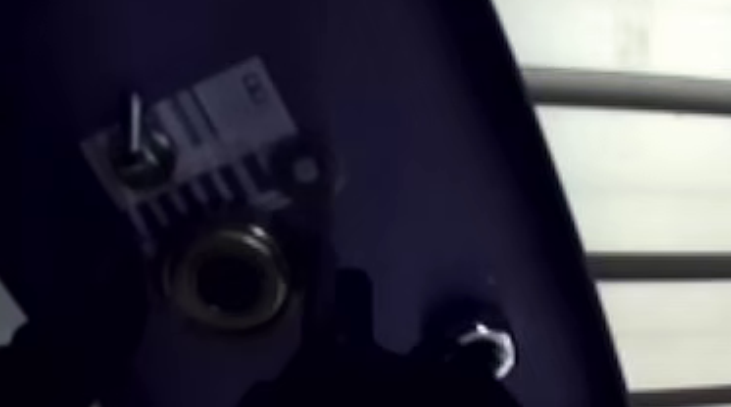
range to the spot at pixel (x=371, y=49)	6.4 inches
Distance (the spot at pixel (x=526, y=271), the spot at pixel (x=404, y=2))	3.0 inches
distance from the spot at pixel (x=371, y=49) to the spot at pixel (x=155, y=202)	2.5 inches
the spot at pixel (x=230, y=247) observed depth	6.8 inches
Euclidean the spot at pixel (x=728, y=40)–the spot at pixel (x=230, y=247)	5.1 inches
